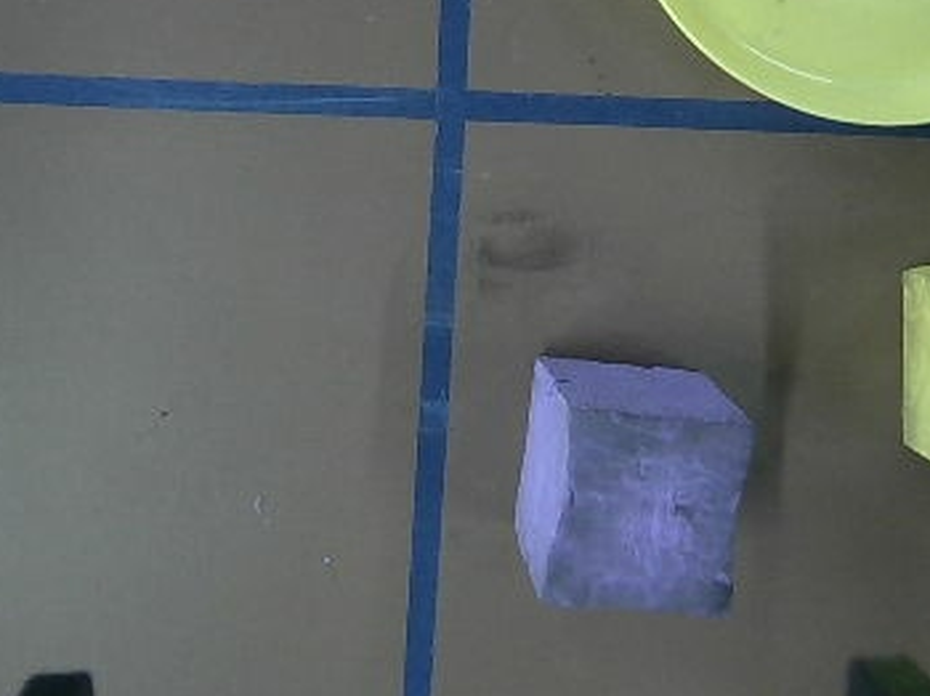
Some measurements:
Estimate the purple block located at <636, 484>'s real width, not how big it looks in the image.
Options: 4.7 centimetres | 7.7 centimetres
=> 7.7 centimetres
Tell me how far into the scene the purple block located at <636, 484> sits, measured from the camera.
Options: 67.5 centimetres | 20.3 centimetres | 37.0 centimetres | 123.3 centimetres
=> 37.0 centimetres
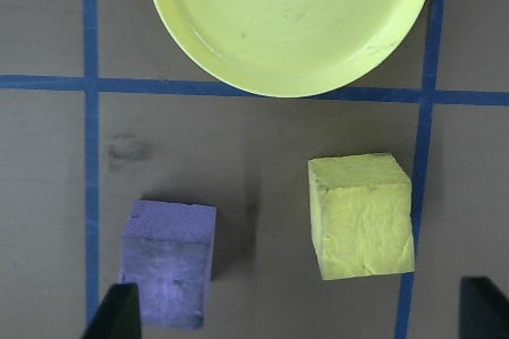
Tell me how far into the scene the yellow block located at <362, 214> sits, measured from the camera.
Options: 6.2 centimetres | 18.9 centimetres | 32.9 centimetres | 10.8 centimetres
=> 32.9 centimetres
